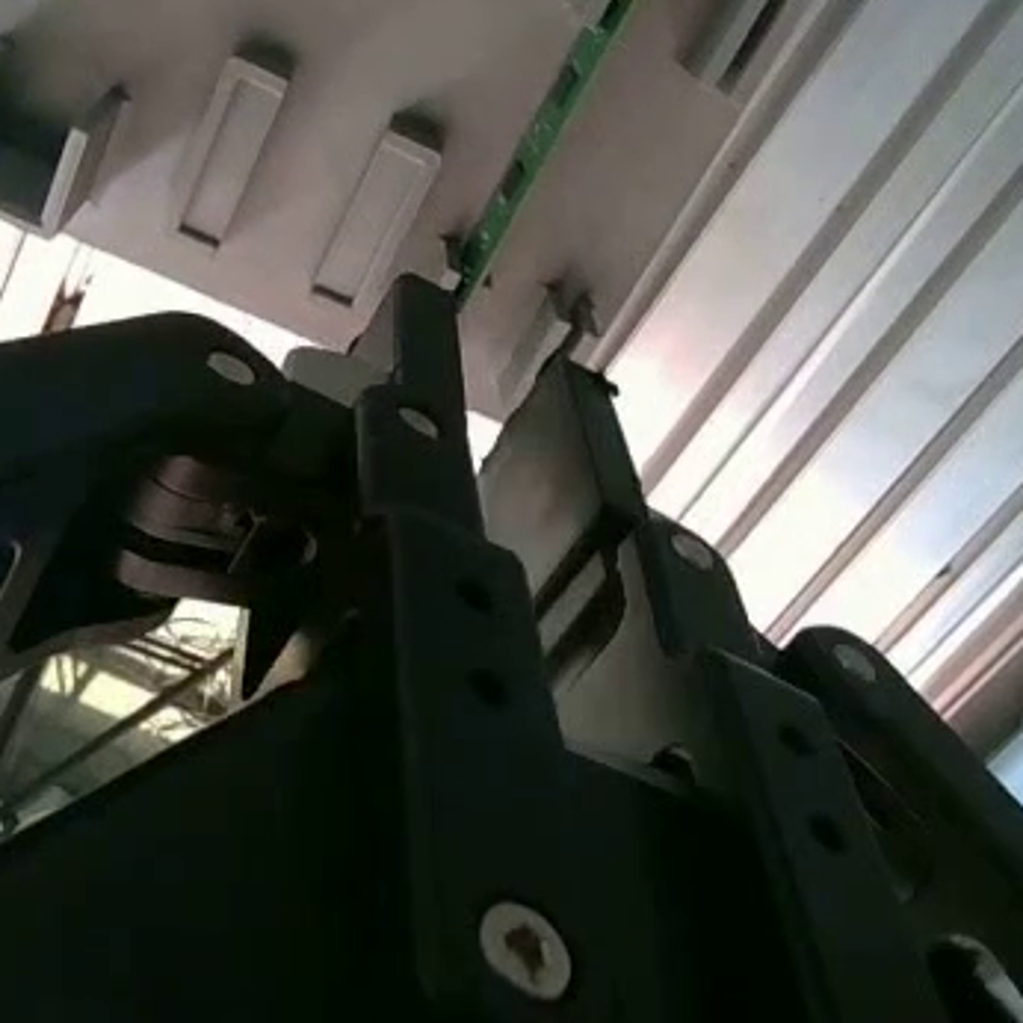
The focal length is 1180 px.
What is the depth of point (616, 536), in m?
0.130
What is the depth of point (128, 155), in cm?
34.1
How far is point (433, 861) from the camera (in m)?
0.068
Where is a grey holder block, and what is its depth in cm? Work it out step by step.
Location: (249, 93)
Opposite edges: (188, 235), (260, 63)
Apparent size = sqrt((260 - 188)^2 + (235 - 63)^2) = 186 px
True size ≈ 5.4 cm
Distance from the camera = focal length * true size / apparent size = 1180 * 5.4 / 186 = 34.3 cm
